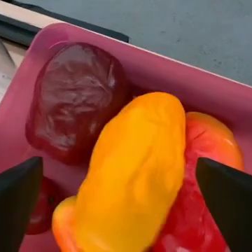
Give the lateral move that would center the gripper on the red fruit at (192, 204). Measure in cm. Digits only. Count left as positive.
Answer:
-4.9
State the gripper-frame displacement from the fingertips to the orange-yellow pepper at (137, 168). Measure in cm. Digits only. Use signs: + is left and up and forward.
Answer:
-1.0, -0.8, 1.1
How far should I advance the hand so its fingertips are level with the red fruit at (192, 204) in cm? Digits only.
Answer:
2.2
Please tell me if, in the camera image, the end effector must shift up or down to be aimed at the red fruit at (192, 204).
Answer:
down
